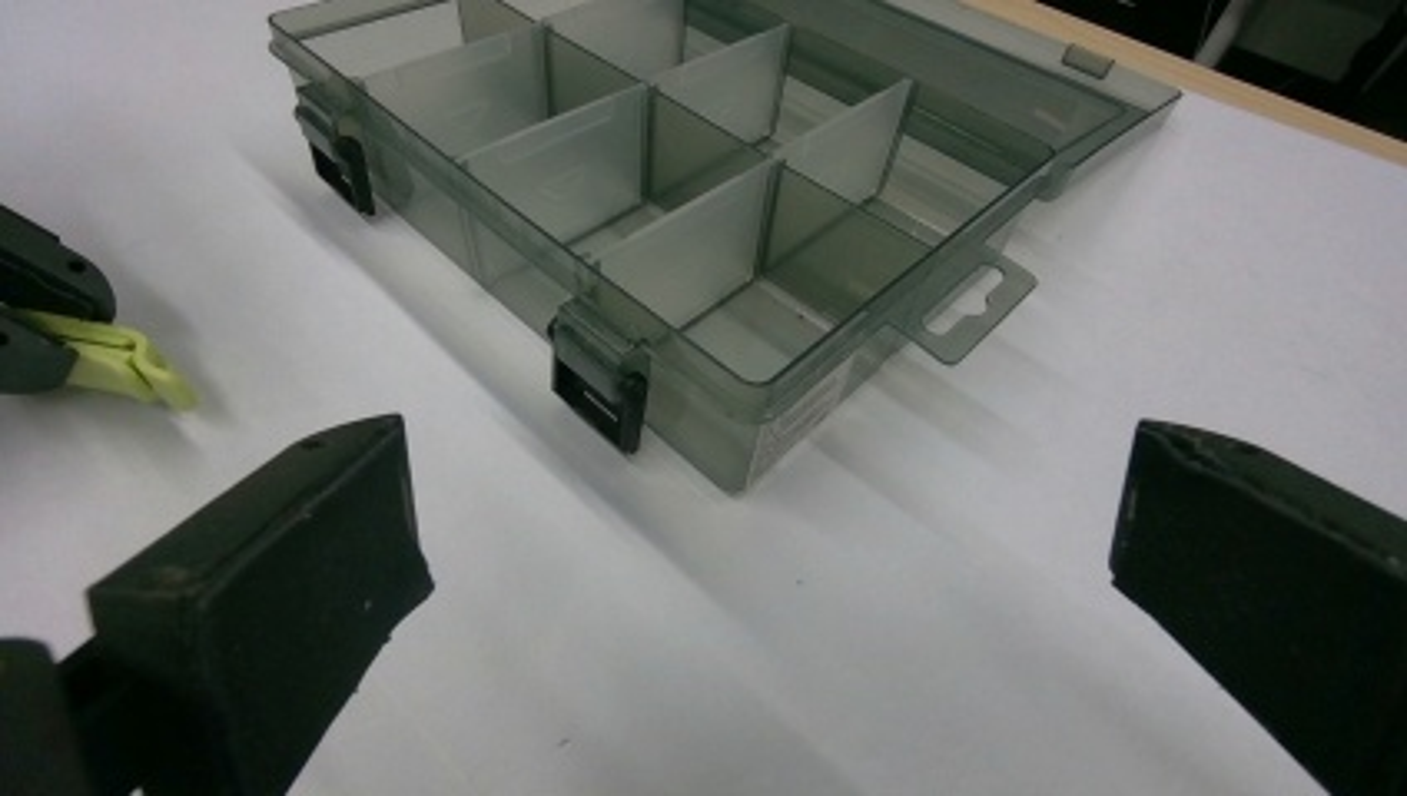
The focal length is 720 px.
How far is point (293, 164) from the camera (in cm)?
23.6
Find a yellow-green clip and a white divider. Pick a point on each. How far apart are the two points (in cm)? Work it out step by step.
Yellow-green clip: pixel (121, 366), depth ~ 15.8 cm
White divider: pixel (725, 84), depth ~ 23.0 cm
Difference across the image ~ 16.5 cm
Depth difference = 23.0 - 15.8 = 7.2 cm
Straight-line distance = sqrt(difference across the image**2 + depth difference**2) = sqrt(16.5**2 + 7.2**2) = 18.0 cm
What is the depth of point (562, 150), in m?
0.196
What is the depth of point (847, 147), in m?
0.211
